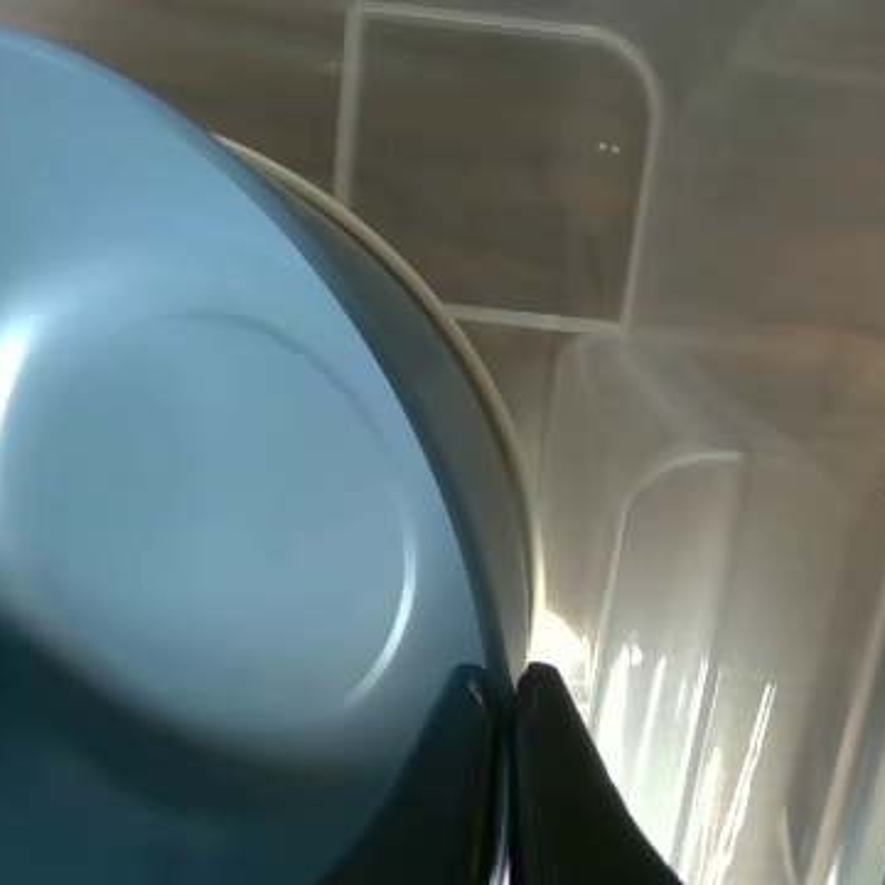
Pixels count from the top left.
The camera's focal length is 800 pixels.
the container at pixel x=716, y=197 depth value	19.7 cm
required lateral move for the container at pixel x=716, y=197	Right
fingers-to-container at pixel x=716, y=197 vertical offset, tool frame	Up 4.4 cm
